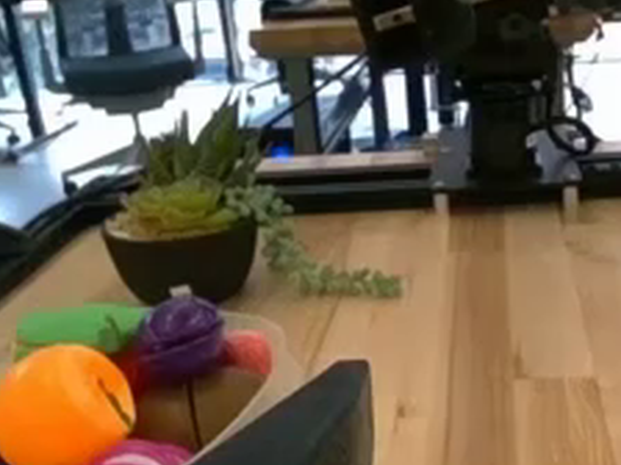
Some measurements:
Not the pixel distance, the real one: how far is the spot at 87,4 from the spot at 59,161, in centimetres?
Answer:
roughly 128.4 centimetres
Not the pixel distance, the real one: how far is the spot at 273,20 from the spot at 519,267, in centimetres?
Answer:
roughly 164.2 centimetres
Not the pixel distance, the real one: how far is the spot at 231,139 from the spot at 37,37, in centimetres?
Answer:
roughly 421.2 centimetres
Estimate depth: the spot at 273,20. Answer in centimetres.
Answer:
roughly 215.2 centimetres
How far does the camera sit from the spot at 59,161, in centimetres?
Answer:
roughly 447.1 centimetres
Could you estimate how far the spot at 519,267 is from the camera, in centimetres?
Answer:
roughly 61.2 centimetres
